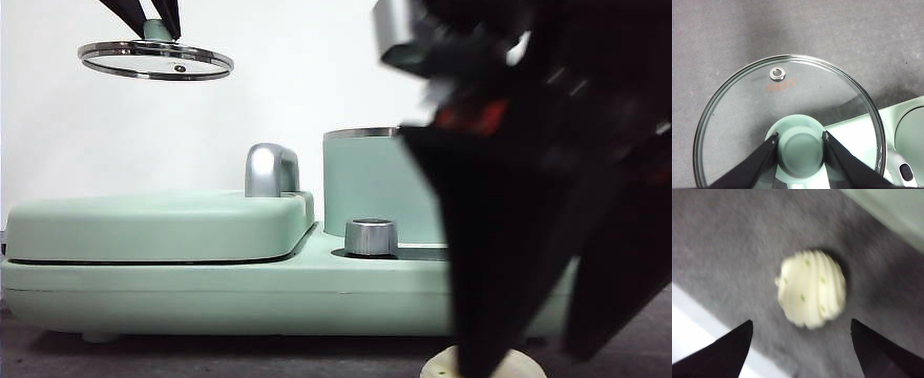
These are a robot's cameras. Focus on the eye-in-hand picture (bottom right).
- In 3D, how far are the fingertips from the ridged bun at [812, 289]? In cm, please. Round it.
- Roughly 3 cm.
